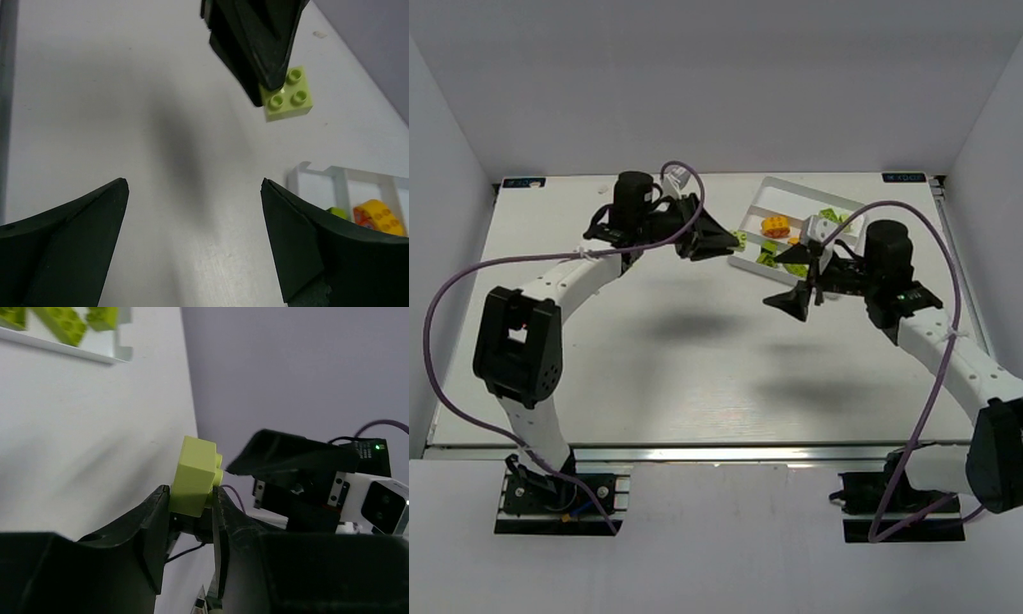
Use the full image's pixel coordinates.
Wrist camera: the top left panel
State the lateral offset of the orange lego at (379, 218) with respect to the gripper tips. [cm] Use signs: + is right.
24.8
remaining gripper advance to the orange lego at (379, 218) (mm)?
71
